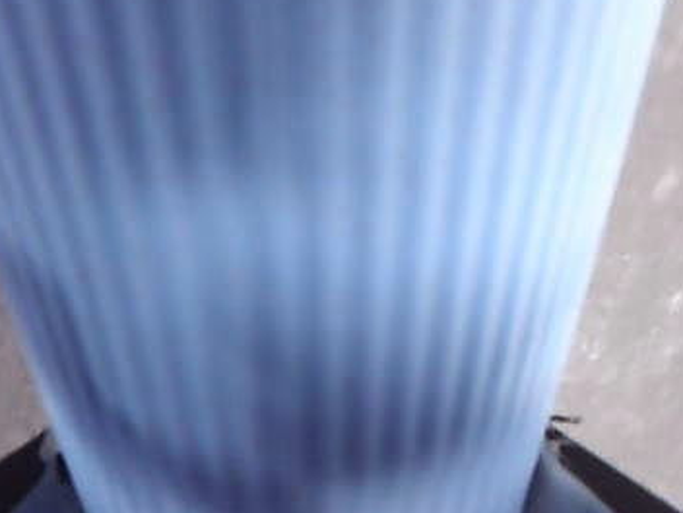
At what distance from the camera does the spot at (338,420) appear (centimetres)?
Roughly 7.8 centimetres.
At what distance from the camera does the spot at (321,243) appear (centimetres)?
Roughly 6.7 centimetres.
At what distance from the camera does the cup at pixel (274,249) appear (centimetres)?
Roughly 6.7 centimetres.
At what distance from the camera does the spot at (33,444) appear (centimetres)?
Roughly 11.3 centimetres.
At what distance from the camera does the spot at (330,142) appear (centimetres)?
Roughly 6.2 centimetres.
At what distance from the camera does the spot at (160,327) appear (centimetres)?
Roughly 7.3 centimetres.
